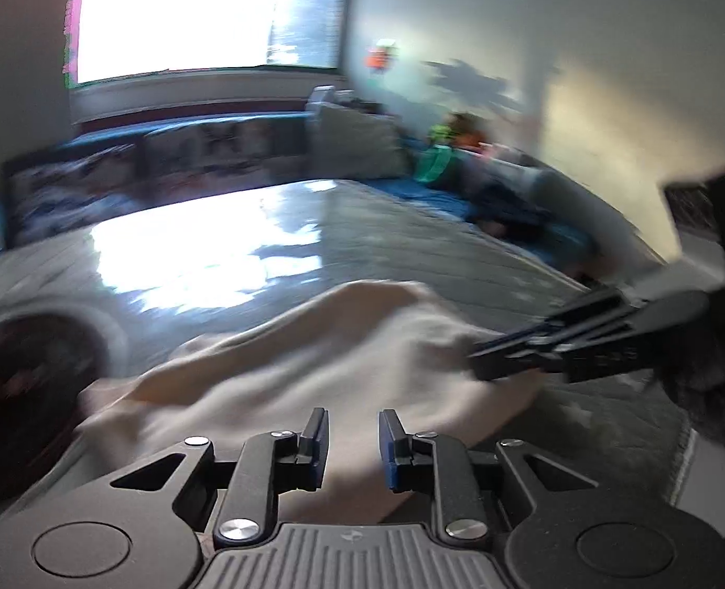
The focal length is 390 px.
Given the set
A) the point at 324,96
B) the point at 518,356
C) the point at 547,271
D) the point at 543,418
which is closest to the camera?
the point at 518,356

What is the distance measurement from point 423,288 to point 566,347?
161 millimetres

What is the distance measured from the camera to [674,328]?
13.3 cm

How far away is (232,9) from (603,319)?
3137 millimetres

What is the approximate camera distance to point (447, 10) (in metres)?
1.993

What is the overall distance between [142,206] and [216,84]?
1.323 m

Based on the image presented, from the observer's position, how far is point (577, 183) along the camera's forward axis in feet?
5.836

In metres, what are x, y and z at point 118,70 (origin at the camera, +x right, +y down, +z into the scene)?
(-1.626, -1.558, 1.917)

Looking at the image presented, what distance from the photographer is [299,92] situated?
8.941 ft

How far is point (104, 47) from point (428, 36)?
218.3cm

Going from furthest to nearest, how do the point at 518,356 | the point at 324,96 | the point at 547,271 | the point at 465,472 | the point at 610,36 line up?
the point at 324,96, the point at 610,36, the point at 547,271, the point at 518,356, the point at 465,472

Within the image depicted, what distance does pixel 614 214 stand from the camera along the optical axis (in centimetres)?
165.9

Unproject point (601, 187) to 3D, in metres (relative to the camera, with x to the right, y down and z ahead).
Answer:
(1.224, -0.572, 1.677)

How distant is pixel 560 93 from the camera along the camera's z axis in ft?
5.500

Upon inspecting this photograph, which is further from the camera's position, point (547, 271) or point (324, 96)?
point (324, 96)

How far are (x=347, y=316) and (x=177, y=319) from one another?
0.145m

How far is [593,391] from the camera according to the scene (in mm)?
264

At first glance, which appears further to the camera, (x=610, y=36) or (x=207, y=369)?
(x=610, y=36)

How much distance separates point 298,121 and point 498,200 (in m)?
1.219

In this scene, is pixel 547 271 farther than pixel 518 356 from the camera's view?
Yes

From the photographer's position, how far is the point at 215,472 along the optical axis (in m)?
0.086

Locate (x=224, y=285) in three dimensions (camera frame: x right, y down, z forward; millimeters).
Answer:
(-130, -9, 353)

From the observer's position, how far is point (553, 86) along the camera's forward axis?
1.690 metres
